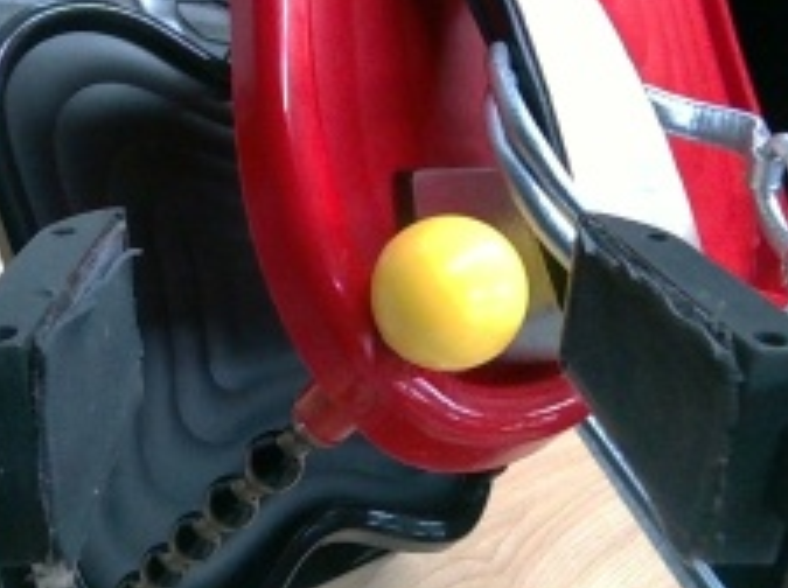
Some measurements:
### If I'm looking through this camera, how far away is the yellow ball @ x=446, y=274?
A. 11.8in B. 5.8in C. 17.0in D. 8.3in
B

### width check, the yellow ball @ x=446, y=274 vs 0.51in: is it wider
A. Yes B. No
A

